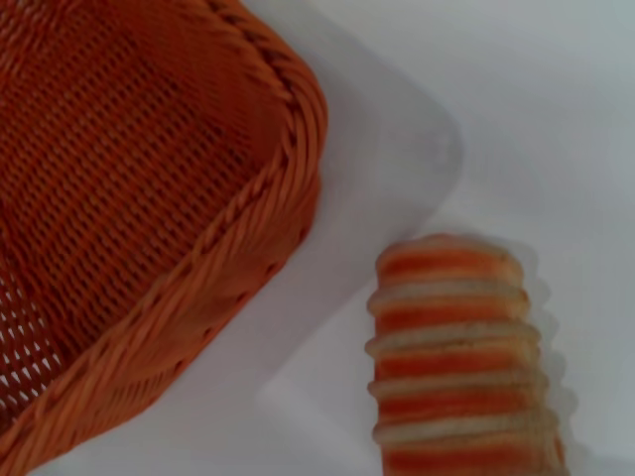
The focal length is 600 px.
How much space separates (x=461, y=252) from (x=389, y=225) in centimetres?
4.9

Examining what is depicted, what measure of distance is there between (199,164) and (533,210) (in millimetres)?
163

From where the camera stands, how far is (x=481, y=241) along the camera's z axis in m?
0.253

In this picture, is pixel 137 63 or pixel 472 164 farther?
pixel 137 63

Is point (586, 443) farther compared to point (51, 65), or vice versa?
point (51, 65)

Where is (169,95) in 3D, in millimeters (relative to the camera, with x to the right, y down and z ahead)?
(-84, -78, 327)

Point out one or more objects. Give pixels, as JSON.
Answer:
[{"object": "bread", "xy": [455, 368]}]

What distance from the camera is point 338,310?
10.51 inches

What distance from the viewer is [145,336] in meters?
0.185

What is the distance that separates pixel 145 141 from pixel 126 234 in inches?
2.04

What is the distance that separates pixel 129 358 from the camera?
0.185m

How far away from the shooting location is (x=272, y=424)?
0.864ft

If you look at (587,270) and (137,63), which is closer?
(587,270)

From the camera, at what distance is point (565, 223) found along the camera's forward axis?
244 millimetres

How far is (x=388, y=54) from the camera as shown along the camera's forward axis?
0.972 feet

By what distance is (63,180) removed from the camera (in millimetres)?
334

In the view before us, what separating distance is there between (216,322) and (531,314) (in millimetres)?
131

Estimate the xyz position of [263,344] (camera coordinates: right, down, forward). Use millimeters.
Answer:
(-28, 48, 275)
